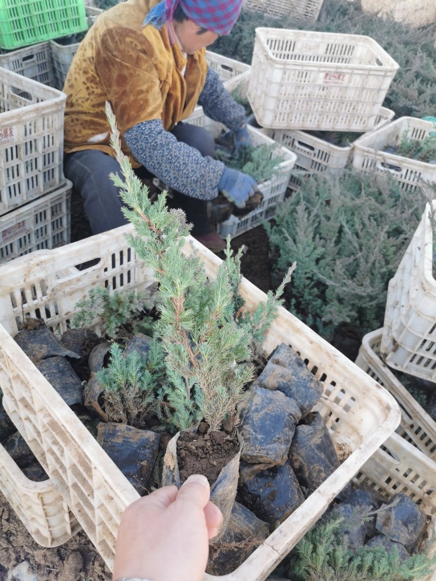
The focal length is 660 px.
**Question:** Which is at a greater distance from the camera, the gray knit sleeve at pixel (174,161) or the surface at (148,377)?
**Answer:** The gray knit sleeve at pixel (174,161), I'd say.

**Question:** I want to know how far the stacked plastic crate at pixel (319,94) is from the camera. A rough figure will do.
**Answer:** Somewhere near 2.8 m.

**Question:** depth of the dark trousers
A rough figure will do.
**Answer:** 2.1 m from the camera.

